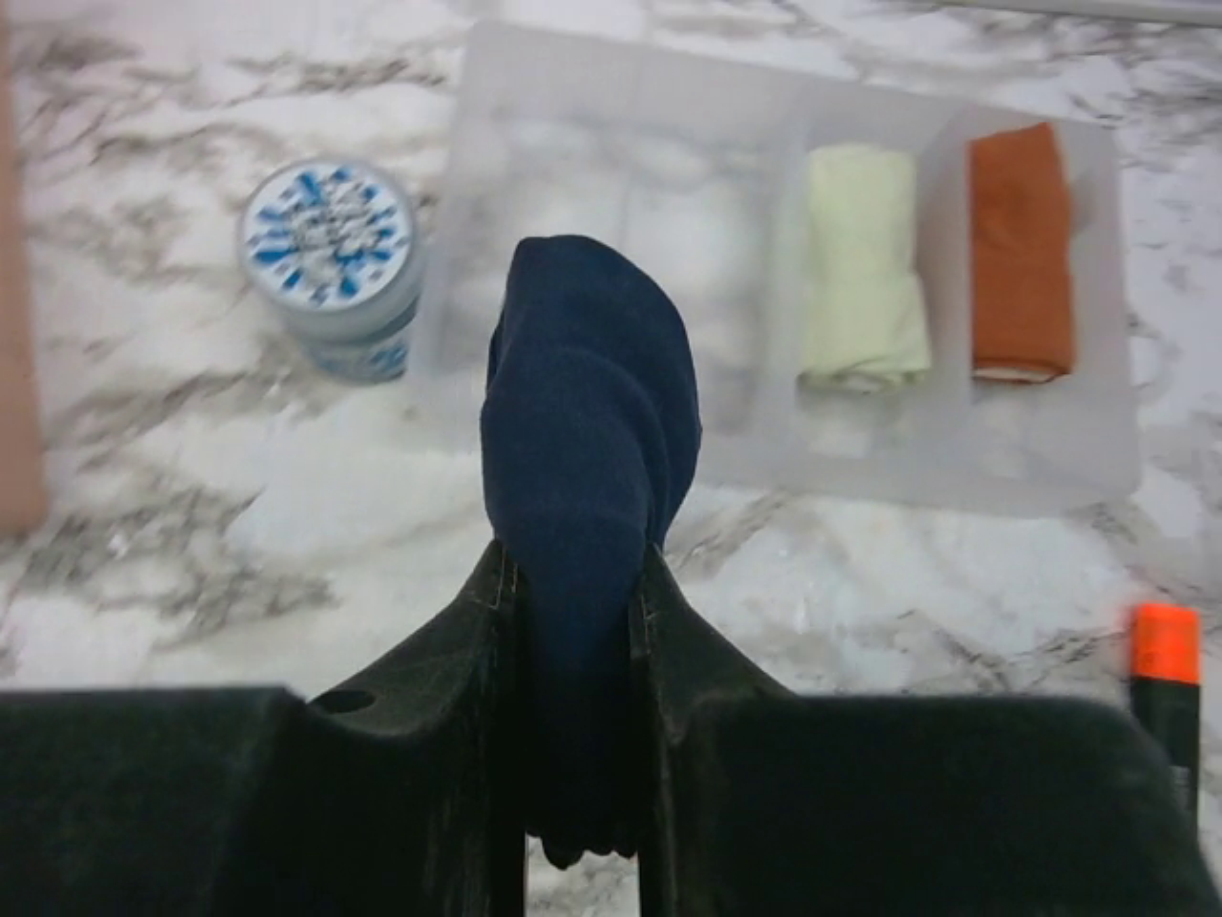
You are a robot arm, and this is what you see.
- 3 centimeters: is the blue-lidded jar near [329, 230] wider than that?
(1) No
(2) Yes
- 2
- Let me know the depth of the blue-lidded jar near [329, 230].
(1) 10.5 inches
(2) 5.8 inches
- 1
